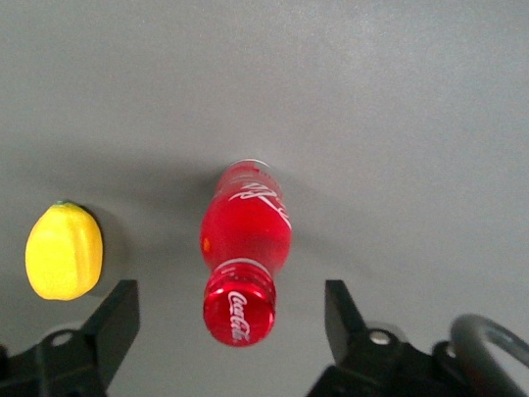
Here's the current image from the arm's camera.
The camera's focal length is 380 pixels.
- How far from the camera would you say the coke bottle is?
- 17.1 centimeters.
- the red cap, width
- 2.4 centimeters.
- Checking: how far is the red cap from my camera right now?
- 12.6 centimeters.
